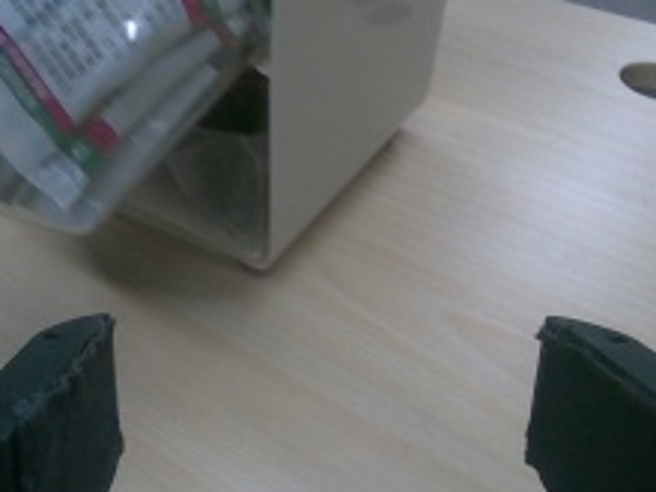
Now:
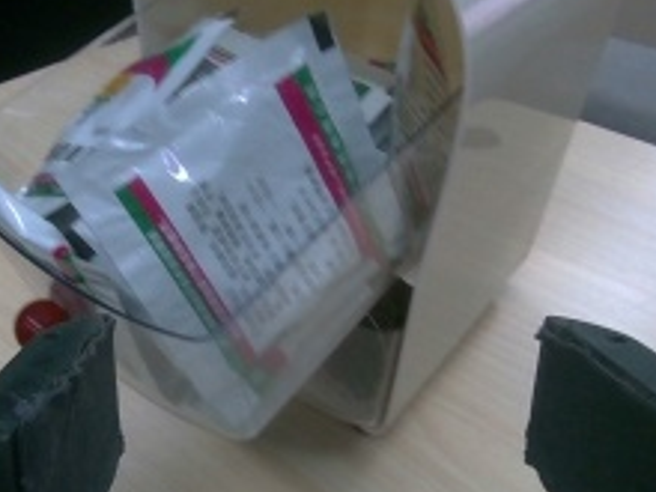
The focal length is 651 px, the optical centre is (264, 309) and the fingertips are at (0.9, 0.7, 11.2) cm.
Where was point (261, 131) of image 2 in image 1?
out of view
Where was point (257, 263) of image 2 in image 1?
[60, 10]
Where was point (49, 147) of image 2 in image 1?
out of view
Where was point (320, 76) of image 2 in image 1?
out of view
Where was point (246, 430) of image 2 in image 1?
[79, 221]
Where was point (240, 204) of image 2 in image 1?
out of view
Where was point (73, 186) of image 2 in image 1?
out of view
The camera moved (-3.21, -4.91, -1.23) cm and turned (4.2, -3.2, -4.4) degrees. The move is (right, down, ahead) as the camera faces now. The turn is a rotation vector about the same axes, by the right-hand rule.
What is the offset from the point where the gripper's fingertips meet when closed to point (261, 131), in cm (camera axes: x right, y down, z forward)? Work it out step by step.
Same point in image 1: out of view, so can't triangulate
Depth by eye ≈ 16.5 cm
Right of the camera = (x - centre x) × depth / focal length = (261 - 264) × 16.5 / 651 = -0.1 cm
Down from the camera = (y - centre y) × depth / focal length = (131 - 309) × 16.5 / 651 = -4.5 cm
From the fingertips = (right, down, depth) - fingertips = (-0.1, -4.5, 16.5) - (0.9, 0.7, 11.2) = (-1.0, -5.2, 5.3) cm
If I closed now, would that point be between the fingertips? no
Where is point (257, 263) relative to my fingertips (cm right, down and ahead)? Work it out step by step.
Same point in image 1: (60, 10)
Lens distortion: small
Corrected for the turn = (60, 10) rotated by (-4.2, 3.2, 4.4) degrees = (125, 57)
Disparity in y = 57 - 263 = -206 px
Pixels from centre = 57 - 309 = -252 px
Depth = (focal length × move down - pixels from centre × move ahead) / disparity = (651 × (-4.91) - (-252) × (-1.23)) / (-206) = (-3196.41 - 309.96) / (-206) = -3506.37 / (-206) = 17.0 cm
Right of the camera = (x - centre x) × depth / focal length = (257 - 264) × 17.0 / 651 = -0.2 cm
Down from the camera = (y - centre y) × depth / focal length = (263 - 309) × 17.0 / 651 = -1.2 cm
From the fingertips = (right, down, depth) - fingertips = (-0.2, -1.2, 17.0) - (0.9, 0.7, 11.2) = (-1.1, -1.9, 5.8) cm
If I closed now, would that point be between the fingertips? no
